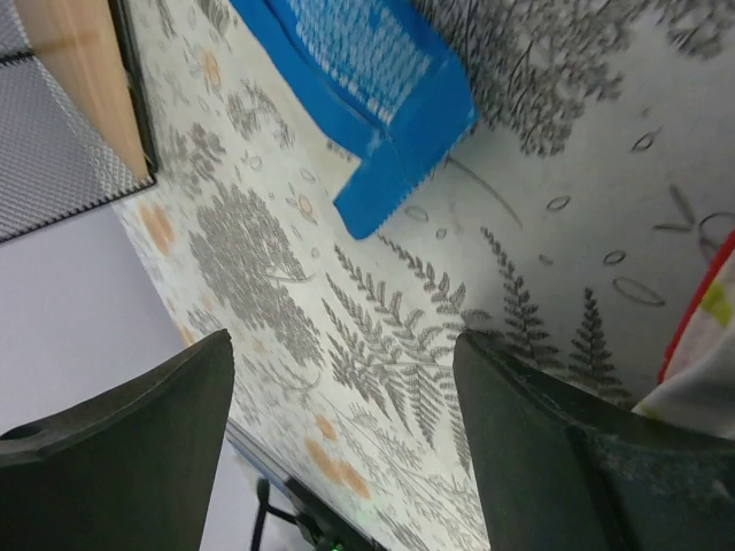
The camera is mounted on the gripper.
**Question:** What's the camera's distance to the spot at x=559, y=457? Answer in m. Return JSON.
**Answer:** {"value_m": 0.08}

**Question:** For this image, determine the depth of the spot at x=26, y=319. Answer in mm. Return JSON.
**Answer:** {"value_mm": 480}

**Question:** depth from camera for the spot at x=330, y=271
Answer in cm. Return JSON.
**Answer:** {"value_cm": 20}

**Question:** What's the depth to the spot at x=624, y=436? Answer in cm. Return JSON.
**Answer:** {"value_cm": 7}

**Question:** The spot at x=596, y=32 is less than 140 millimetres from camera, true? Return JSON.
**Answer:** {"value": true}

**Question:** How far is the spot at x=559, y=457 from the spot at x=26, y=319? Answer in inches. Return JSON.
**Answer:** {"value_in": 22}

